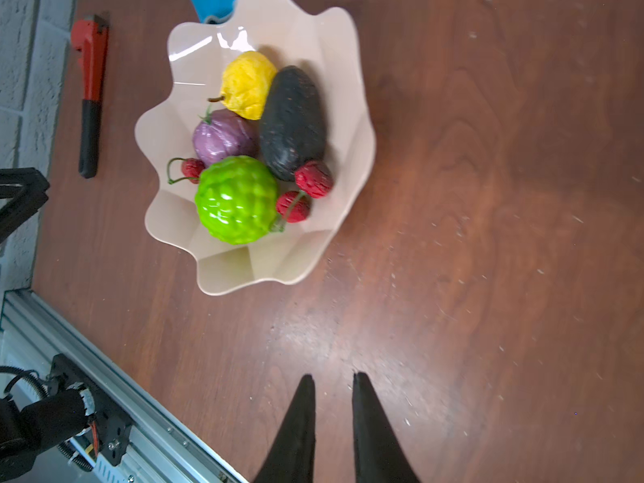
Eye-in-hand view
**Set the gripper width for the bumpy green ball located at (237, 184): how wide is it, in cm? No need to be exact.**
7 centimetres

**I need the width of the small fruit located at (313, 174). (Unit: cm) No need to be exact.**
3 centimetres

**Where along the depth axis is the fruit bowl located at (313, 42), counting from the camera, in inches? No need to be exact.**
9 inches

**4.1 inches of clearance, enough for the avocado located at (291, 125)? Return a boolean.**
true

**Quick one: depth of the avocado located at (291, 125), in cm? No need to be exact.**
22 centimetres

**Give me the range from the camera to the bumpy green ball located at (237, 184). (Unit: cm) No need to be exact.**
22 centimetres

